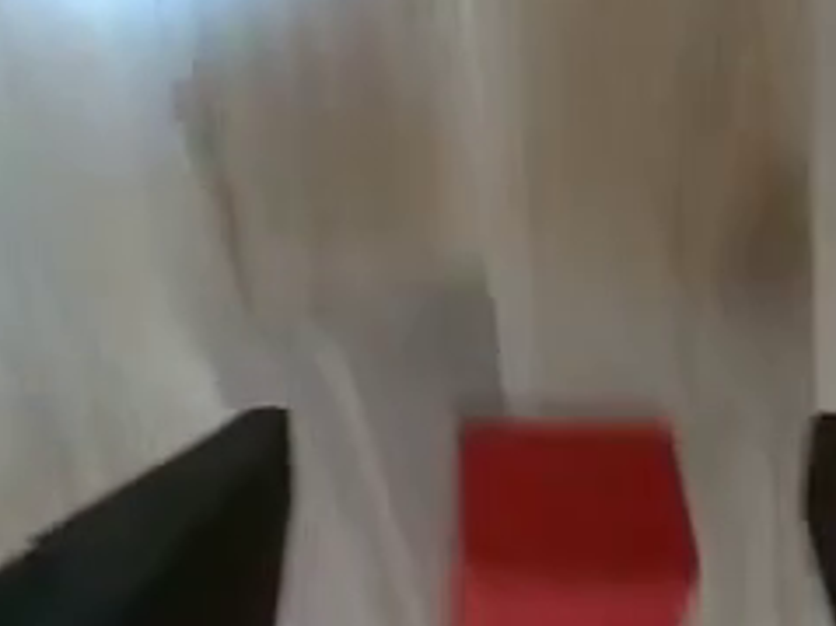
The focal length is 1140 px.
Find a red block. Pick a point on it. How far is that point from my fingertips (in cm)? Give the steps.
Where the fingertips would meet: pixel (558, 466), depth ≈ 11.0 cm
Red block: pixel (557, 571), depth ≈ 12.9 cm
Ahead = object depth - fingertip depth = 12.9 - 11.0 = 1.9 cm
Right of the fingertips ≈ 0.2 cm
Down from the fingertips ≈ 1.6 cm
Total distance = √(ahead² + right² + down²) = √(1.9² + 0.2² + 1.6²) = 2.5 cm
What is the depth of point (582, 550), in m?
0.13
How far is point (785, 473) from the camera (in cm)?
16.7
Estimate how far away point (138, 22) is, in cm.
13.8
